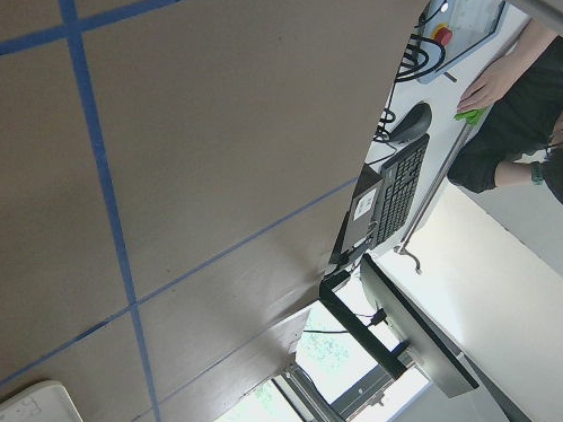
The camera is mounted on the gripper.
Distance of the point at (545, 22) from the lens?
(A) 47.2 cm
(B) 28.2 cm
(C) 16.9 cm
(A) 47.2 cm
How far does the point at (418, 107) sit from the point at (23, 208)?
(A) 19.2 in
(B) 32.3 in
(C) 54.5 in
(B) 32.3 in
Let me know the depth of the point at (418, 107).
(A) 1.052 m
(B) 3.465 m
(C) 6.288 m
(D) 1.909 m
(A) 1.052 m
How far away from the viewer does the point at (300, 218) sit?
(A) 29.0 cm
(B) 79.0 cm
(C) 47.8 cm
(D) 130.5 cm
(B) 79.0 cm
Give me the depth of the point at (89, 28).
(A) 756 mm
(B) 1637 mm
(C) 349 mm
(C) 349 mm
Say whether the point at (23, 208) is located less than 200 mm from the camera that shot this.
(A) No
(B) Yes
(A) No
